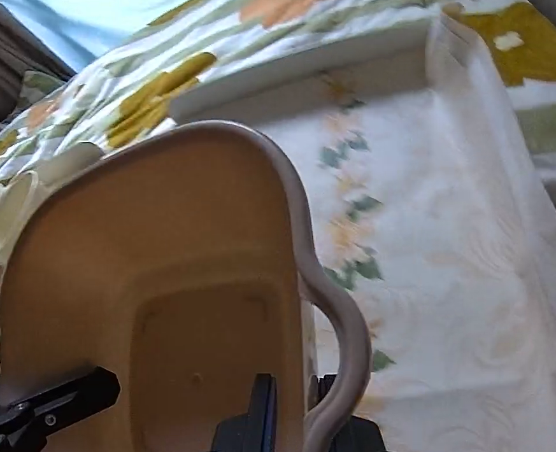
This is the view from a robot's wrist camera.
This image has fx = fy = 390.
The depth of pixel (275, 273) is 14.9 centimetres.
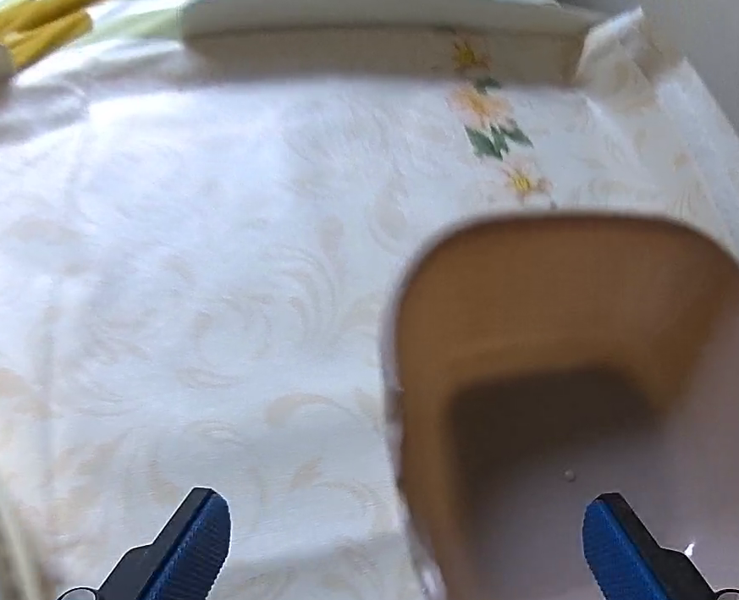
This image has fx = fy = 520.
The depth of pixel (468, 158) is 26.1 centimetres.
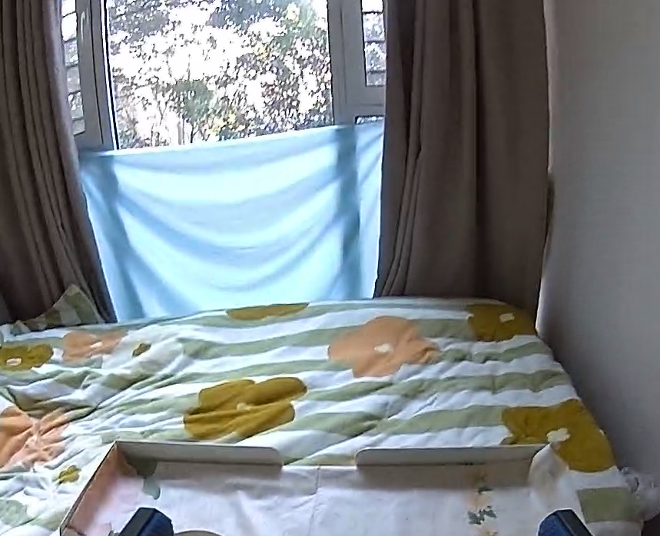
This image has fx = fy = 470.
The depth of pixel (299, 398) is 108.0 centimetres.
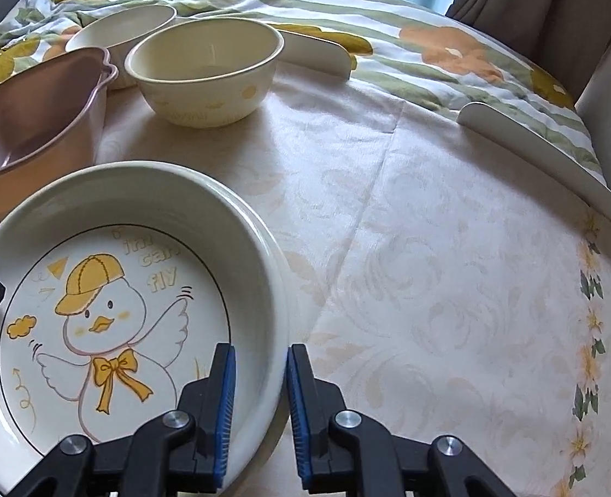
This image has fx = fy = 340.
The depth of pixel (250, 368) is 13.3 centimetres.
